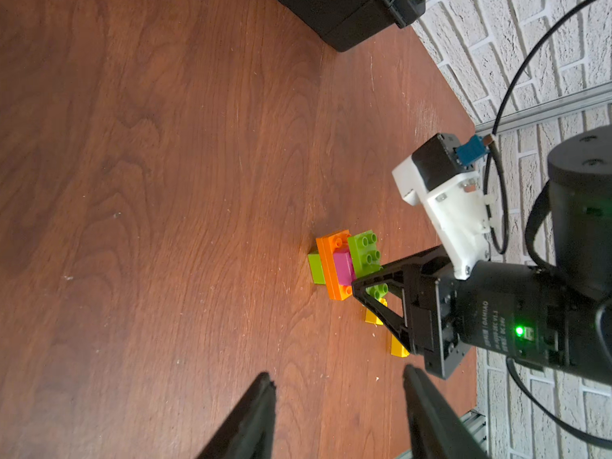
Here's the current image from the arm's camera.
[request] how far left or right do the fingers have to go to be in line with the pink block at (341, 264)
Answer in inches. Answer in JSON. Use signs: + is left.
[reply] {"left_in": 0.1}
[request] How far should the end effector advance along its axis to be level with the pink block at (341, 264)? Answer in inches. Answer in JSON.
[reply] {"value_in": 6.5}
